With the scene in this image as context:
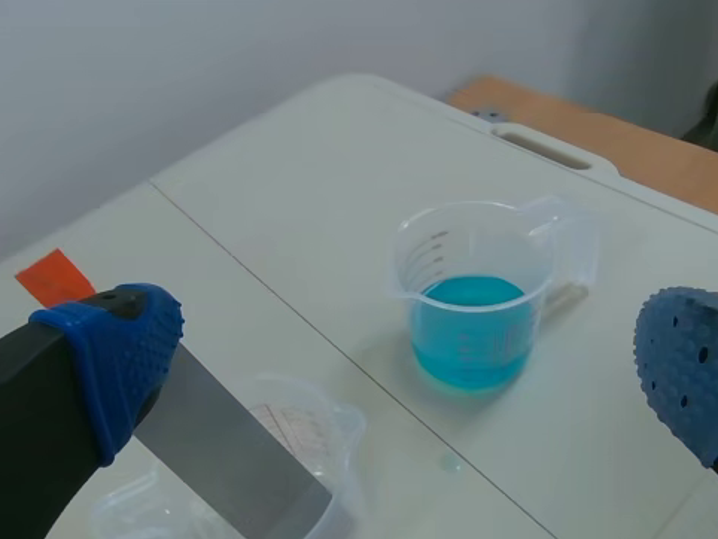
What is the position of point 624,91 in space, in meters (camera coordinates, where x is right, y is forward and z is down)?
(0.529, 1.177, -0.354)

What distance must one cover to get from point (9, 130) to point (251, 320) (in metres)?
0.368

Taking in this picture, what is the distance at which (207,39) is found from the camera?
0.656m

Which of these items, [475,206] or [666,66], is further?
[666,66]

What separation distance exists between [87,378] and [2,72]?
0.606m

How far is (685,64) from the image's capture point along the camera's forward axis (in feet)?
4.124

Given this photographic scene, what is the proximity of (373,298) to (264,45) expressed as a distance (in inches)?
16.23

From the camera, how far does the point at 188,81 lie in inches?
26.30

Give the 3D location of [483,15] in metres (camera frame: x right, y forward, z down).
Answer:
(0.179, 0.857, -0.367)

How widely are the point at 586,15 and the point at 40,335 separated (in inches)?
42.90

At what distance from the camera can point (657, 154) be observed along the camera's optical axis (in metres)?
0.776

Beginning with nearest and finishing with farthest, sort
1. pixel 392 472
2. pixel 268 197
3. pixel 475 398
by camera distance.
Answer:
pixel 392 472, pixel 475 398, pixel 268 197

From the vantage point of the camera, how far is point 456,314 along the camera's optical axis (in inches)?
12.54

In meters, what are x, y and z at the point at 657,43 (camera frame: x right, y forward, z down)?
(0.583, 1.155, -0.441)

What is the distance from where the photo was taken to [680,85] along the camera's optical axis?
1.291m

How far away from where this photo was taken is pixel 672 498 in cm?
29.7

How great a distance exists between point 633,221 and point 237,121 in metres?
0.475

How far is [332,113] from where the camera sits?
0.619 metres

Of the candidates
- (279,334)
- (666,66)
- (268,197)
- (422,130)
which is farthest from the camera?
(666,66)

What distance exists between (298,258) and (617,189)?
26.2 cm

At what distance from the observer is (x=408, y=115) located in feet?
1.963

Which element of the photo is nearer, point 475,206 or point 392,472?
point 392,472

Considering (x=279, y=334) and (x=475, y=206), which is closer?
(x=475, y=206)
